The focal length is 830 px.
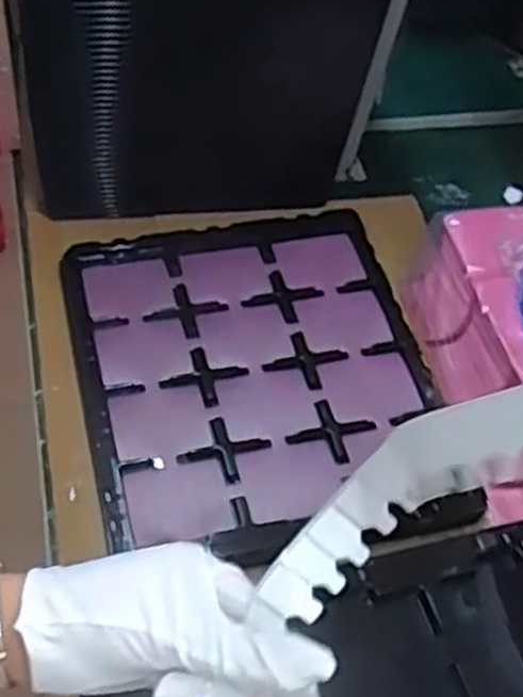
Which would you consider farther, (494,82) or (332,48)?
(494,82)

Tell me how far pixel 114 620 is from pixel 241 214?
63.6 cm

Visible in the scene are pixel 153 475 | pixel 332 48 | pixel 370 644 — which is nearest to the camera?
pixel 370 644

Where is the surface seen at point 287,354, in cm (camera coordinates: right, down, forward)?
(2.3, 0.6, 82.8)

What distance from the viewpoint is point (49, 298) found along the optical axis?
84.4 centimetres

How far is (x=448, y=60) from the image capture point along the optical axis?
120.3 cm

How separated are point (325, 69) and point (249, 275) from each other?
0.219 metres

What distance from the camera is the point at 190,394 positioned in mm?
793

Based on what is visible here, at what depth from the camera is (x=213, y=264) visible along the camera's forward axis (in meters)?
0.882

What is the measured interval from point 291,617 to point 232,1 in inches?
23.90

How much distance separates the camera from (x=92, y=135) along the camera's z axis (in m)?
0.919

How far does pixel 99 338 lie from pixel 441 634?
433 millimetres

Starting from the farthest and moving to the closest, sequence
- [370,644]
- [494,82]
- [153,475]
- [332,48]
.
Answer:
[494,82], [332,48], [153,475], [370,644]

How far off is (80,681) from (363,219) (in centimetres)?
66.9

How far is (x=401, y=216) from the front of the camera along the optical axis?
0.954m

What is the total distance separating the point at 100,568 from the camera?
0.396 metres

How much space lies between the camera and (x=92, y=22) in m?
0.794

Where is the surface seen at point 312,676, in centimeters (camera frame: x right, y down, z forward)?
(2.0, 13.9, 35.4)

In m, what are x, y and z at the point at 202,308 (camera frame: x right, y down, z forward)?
(-0.062, -0.041, 0.848)

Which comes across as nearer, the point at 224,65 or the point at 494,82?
the point at 224,65

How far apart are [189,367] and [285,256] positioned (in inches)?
6.89

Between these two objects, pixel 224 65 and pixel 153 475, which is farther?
pixel 224 65

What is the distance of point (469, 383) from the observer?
0.794 m
